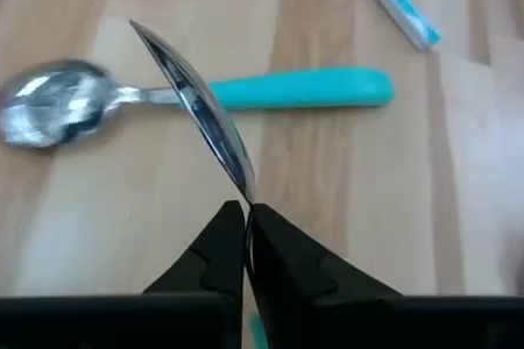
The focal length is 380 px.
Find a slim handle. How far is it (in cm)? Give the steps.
Position in the image: (341, 86)
Edge pixels: (301, 71), (302, 107)
Apparent span = √((302 - 301)² + (107 - 71)²) = 36 px
Actual span ≈ 1.7 cm
Depth = focal length · actual span / apparent span = 380 · 1.7 / 36 = 17.9 cm
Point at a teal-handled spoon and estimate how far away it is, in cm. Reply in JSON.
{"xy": [54, 105], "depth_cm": 15.6}
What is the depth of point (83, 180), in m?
0.156
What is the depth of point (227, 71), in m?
0.184
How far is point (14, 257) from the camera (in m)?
0.143
